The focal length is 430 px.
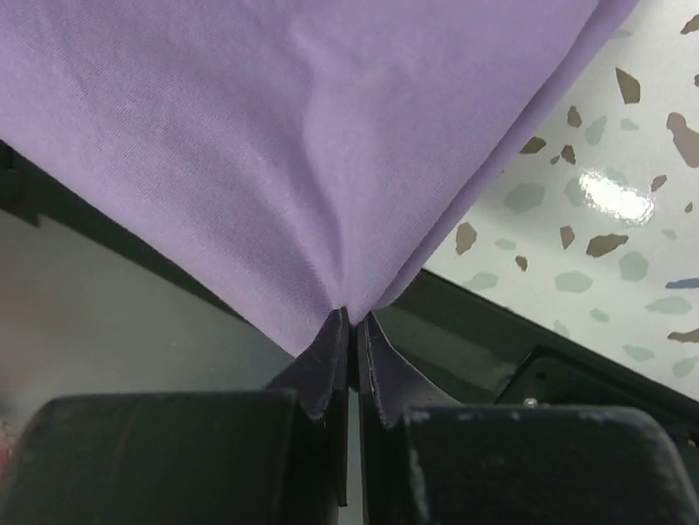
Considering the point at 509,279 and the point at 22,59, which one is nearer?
the point at 22,59

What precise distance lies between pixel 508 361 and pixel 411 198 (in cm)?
17.8

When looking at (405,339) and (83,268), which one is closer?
(405,339)

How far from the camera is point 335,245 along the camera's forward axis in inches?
5.80

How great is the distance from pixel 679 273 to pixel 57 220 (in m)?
0.445

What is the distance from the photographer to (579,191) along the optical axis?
222mm

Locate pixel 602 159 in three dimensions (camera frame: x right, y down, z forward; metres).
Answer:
(0.121, -0.055, 0.212)

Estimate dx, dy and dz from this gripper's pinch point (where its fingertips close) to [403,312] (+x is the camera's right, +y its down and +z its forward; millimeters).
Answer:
(32, 11, 142)

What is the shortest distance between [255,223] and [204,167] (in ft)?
0.090

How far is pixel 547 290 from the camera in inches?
9.97

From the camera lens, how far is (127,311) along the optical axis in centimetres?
38.4

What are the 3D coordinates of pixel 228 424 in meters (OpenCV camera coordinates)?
(-0.010, 0.012, 0.032)

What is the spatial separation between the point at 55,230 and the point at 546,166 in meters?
0.385

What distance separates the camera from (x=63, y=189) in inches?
13.26

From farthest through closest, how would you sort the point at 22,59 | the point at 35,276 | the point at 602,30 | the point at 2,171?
the point at 35,276 → the point at 2,171 → the point at 602,30 → the point at 22,59

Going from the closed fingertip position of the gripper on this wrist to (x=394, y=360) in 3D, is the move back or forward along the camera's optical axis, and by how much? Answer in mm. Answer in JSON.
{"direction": "back", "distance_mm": 52}

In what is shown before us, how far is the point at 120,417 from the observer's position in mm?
33

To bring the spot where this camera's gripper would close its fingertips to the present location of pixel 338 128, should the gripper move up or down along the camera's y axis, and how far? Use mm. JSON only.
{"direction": "up", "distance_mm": 71}

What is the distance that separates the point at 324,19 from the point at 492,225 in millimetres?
138

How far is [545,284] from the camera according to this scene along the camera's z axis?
25.2cm

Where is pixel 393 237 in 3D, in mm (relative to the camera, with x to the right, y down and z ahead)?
(12, -11, 145)

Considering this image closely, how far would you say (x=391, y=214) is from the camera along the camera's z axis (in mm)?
147

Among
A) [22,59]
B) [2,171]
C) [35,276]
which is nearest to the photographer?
[22,59]

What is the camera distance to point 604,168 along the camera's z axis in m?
0.213

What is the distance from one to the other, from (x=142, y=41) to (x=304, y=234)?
91 millimetres

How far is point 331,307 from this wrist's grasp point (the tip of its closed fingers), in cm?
1.0
